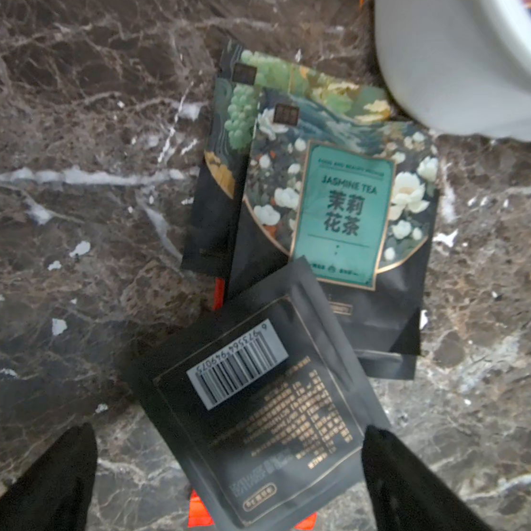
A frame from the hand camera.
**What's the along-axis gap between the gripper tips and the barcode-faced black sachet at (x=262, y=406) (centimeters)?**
Around 2.3 cm to go.

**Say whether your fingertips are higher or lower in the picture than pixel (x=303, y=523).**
The fingertips are higher in the picture.

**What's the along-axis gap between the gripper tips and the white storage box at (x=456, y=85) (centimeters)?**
Around 6.1 cm to go.

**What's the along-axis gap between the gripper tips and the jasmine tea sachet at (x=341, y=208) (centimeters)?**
Around 5.8 cm to go.

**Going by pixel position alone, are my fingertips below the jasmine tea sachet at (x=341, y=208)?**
Yes.

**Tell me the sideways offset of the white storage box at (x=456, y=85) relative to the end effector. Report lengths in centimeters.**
Roughly 7.5 cm to the right.

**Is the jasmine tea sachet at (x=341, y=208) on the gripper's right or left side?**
Confirmed: right.

